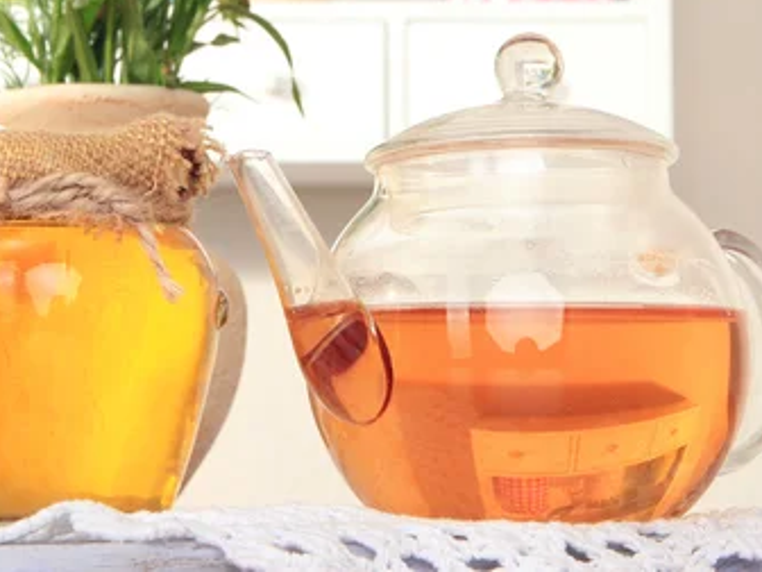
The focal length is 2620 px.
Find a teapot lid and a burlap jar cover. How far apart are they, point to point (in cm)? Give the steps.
Teapot lid: at (525, 116), depth: about 83.4 cm
Burlap jar cover: at (62, 187), depth: about 85.9 cm
Difference in the image plane: about 15.1 cm
Depth difference = 85.9 - 83.4 = 2.5 cm
Total distance = sqrt(difference in the image plane^2 + depth difference^2) = sqrt(15.1^2 + 2.5^2) = 15.3 cm
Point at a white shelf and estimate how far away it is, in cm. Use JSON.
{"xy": [329, 69], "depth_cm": 152.8}
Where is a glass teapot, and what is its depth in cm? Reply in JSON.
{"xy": [527, 316], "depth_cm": 79.1}
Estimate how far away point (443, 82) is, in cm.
153.7
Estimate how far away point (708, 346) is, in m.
0.809
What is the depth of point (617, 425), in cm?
78.8
